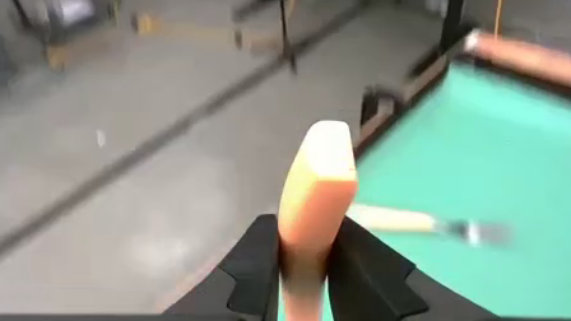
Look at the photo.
(1) Tell me the distance from the camera to the orange-handled fork at 311,200.
(A) 8.4 cm
(B) 32.8 cm
(C) 16.6 cm
(D) 4.2 cm
Solution: A
(2) Is it the case that the point at 547,36 is closer to the camera than the point at 422,242?
(A) Yes
(B) No
Solution: B
(3) The orange-handled fork at 311,200 from the point at 254,196, distance?
(A) 915.2 cm
(B) 512.9 cm
(C) 161.1 cm
(D) 287.5 cm
Solution: C
